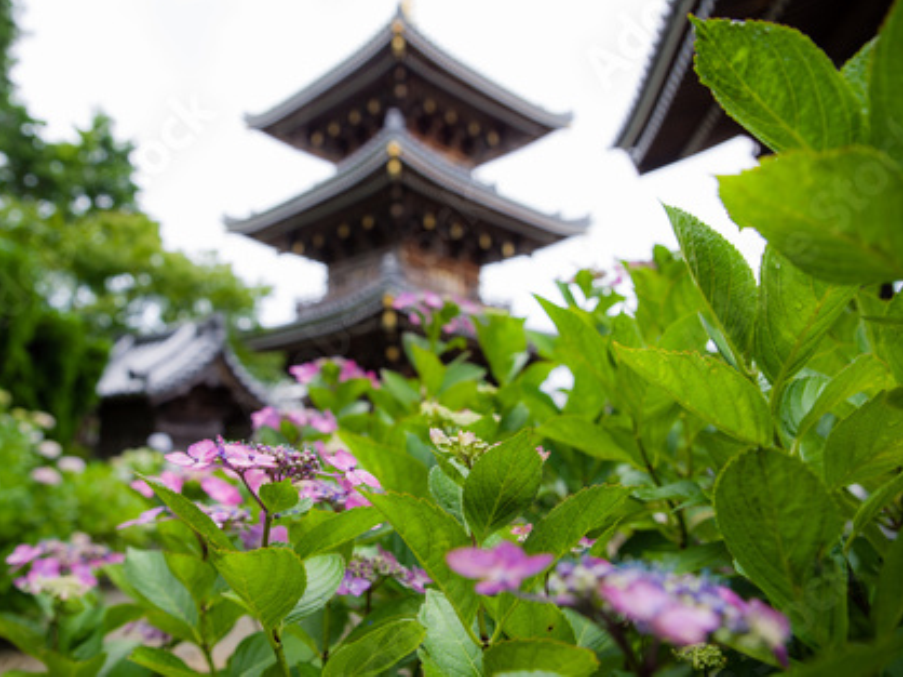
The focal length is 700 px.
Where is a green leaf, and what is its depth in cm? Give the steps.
Position in the image: (776, 85)
Edges: (692, 20), (858, 139)
Apparent size = √((858 - 692)² + (139 - 20)²) = 204 px
Real size ≈ 11.6 cm
Distance = focal length · real size / apparent size = 700 · 11.6 / 204 = 39.8 cm
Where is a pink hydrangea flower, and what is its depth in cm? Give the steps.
Position in the image: (497, 567)
Edges: (446, 561), (549, 565)
Apparent size = √((549 - 446)² + (565 - 561)²) = 103 px
Real size ≈ 4.7 cm
Distance = focal length · real size / apparent size = 700 · 4.7 / 103 = 31.9 cm
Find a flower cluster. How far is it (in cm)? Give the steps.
Position in the image: (670, 604)
Edges: (551, 576), (789, 634)
Apparent size = √((789 - 551)² + (634 - 576)²) = 245 px
Real size ≈ 10.5 cm
Distance = focal length · real size / apparent size = 700 · 10.5 / 245 = 30.0 cm
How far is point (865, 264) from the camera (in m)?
0.346
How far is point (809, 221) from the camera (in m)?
0.340
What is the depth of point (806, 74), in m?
0.386
